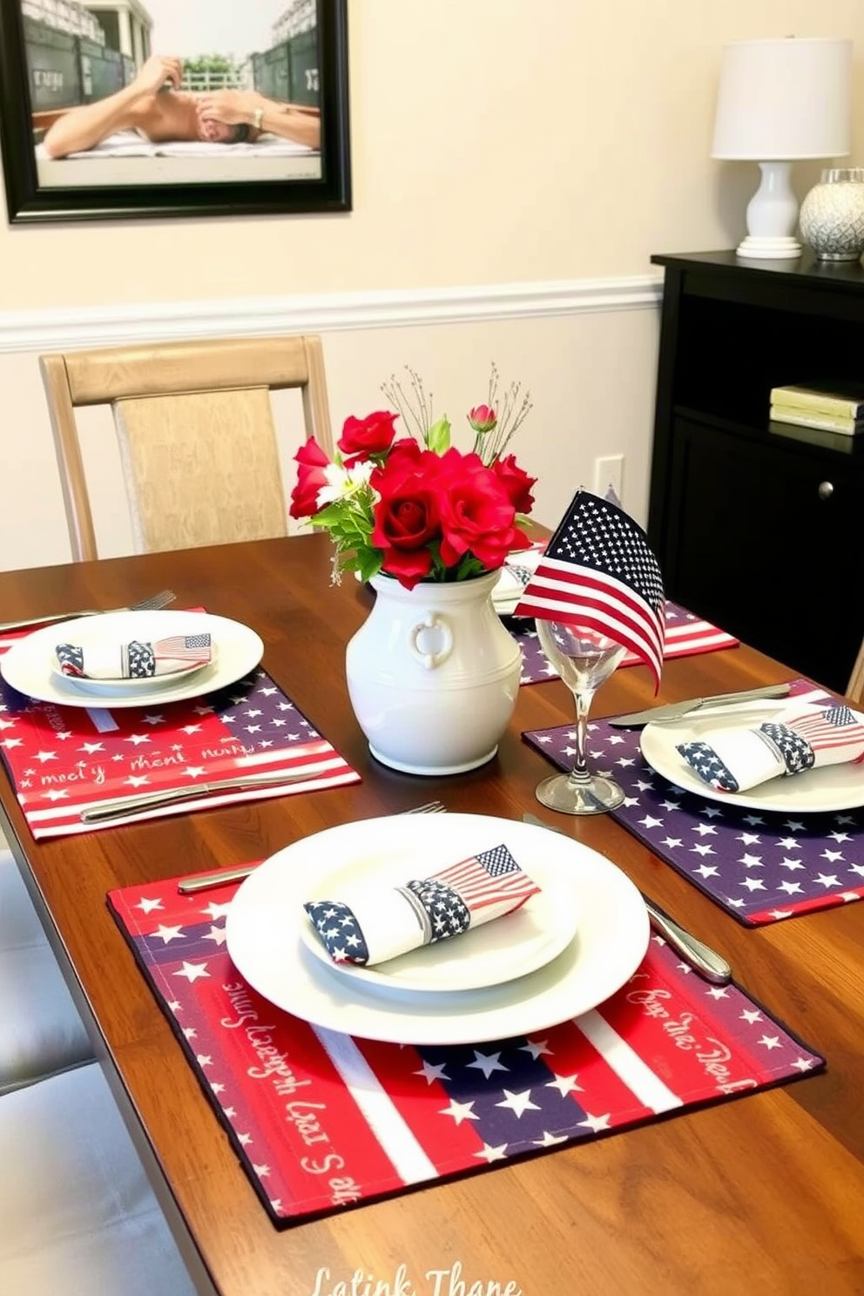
Q1. Which is the closer of the two, the folded white napkin @ column 420, row 908 or the silver knife @ column 189, row 794?
A1. The folded white napkin

Q2. What's the depth of the red white and blue placemat @ column 434, row 1096 in this frame?
A2. 1.24 m

Q3. Distance from camera: which is greater, the spot at pixel column 26, row 955 or the flower arrangement?
A3. The spot at pixel column 26, row 955

Q4. Distance of the silver fork @ column 250, row 868 from the lens?
A4. 1.48 m

Q5. Could you work out the distance between the silver knife @ column 189, row 794 and the flower arrangement @ column 420, row 490?
A5. 0.30 m

